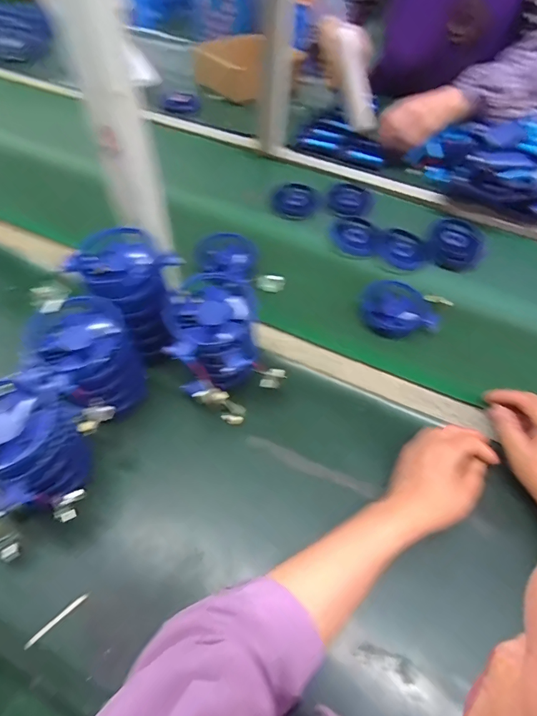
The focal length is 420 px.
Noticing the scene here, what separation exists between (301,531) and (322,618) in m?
0.106

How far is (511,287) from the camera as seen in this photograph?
641 mm

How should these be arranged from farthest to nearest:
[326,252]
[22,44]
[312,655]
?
[22,44]
[326,252]
[312,655]

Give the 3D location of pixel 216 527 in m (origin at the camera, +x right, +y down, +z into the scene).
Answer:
(-0.055, 0.181, 0.445)

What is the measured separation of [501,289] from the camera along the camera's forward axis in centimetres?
63.8

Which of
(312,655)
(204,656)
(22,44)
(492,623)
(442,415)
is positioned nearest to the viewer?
(204,656)

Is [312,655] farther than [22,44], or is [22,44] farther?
[22,44]

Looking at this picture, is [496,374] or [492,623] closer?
[492,623]

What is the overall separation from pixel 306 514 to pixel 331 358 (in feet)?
0.646

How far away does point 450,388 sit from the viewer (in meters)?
0.542

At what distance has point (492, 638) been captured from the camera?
40.4 cm

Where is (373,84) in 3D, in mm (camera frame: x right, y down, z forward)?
(253, -659, 1005)

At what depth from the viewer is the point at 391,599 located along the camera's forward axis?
418mm

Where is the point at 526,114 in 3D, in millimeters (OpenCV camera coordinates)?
(455, -431, 738)

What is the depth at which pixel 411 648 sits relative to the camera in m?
0.401

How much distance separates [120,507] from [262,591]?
18.5cm

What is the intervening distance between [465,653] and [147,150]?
58.9 centimetres

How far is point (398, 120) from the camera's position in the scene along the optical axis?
0.766m

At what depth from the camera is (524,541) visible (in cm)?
43.1

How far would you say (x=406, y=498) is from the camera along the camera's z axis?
40.5cm

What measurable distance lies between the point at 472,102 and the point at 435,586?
31.67 inches

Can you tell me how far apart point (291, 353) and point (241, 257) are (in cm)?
18.9
